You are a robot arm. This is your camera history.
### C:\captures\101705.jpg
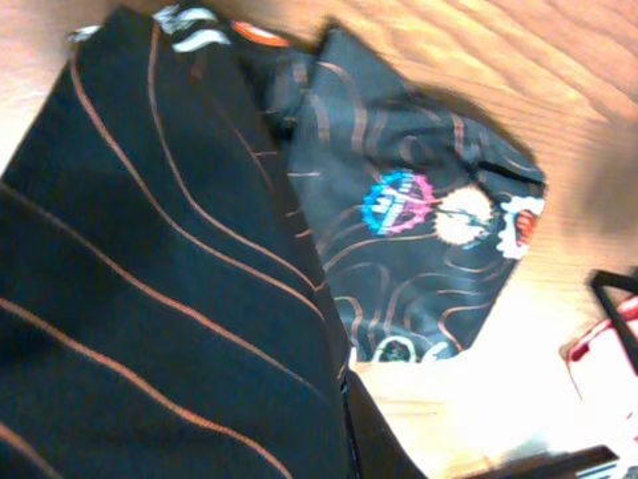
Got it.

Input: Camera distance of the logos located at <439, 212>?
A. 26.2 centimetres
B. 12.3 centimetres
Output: A
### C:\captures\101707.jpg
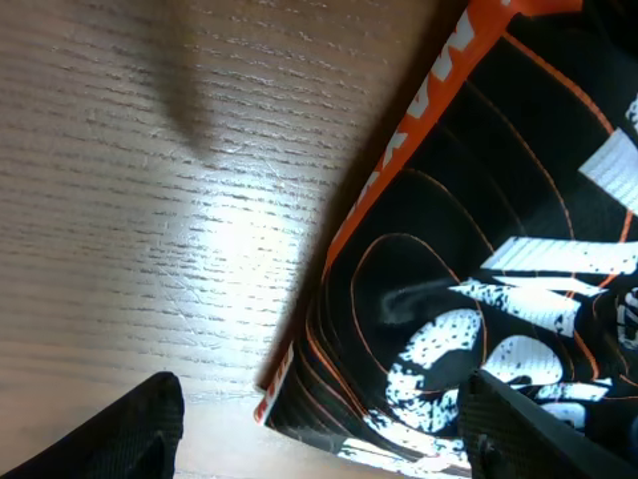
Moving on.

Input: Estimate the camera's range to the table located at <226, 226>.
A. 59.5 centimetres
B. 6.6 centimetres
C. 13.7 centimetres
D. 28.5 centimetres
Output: C
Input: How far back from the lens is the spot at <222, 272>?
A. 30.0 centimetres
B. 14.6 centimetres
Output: B
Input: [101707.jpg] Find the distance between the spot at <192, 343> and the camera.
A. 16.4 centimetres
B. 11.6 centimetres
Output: A
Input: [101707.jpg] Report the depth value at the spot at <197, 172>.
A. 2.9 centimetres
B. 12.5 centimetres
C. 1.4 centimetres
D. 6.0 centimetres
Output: B
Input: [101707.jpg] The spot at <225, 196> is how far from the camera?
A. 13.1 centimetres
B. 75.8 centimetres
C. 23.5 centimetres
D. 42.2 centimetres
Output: A
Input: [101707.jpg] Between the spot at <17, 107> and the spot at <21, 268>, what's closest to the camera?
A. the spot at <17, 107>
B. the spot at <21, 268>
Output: A
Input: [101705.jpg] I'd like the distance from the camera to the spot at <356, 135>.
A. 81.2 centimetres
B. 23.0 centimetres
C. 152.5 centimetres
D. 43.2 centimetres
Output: B
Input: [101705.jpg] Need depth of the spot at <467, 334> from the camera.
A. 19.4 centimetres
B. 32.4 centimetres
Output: B
